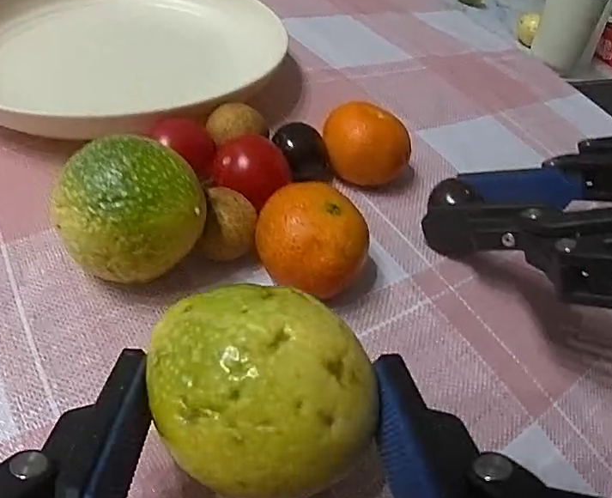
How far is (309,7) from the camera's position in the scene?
15.44 inches

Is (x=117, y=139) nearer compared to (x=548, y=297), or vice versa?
(x=117, y=139)

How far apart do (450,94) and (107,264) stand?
25.7 cm

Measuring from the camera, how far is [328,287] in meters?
0.172

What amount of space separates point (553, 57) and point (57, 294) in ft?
2.264

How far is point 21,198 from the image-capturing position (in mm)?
191

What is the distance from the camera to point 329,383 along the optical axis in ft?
0.319

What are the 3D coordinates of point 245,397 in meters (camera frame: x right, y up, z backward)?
(-0.011, -0.027, -0.093)

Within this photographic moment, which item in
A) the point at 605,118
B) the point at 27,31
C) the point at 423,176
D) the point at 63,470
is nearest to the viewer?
the point at 63,470

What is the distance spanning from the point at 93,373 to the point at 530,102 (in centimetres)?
33.6

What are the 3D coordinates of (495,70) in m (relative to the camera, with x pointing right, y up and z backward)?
(0.150, 0.136, -0.377)

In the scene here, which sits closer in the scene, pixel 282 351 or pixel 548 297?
pixel 282 351

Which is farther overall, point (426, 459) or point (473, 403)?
point (473, 403)

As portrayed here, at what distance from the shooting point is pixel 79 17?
0.297 metres

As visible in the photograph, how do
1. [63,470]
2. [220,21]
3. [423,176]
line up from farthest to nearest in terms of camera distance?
[220,21] > [423,176] > [63,470]

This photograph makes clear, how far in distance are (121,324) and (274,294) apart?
7.7 centimetres

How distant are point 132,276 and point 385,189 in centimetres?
12.8

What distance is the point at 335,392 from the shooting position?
0.097 m

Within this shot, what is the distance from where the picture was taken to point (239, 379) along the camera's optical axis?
9.4cm

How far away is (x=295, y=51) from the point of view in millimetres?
327

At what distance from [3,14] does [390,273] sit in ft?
0.922

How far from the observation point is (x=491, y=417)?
0.166 meters

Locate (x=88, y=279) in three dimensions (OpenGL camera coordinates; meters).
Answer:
(-0.075, -0.011, -0.172)
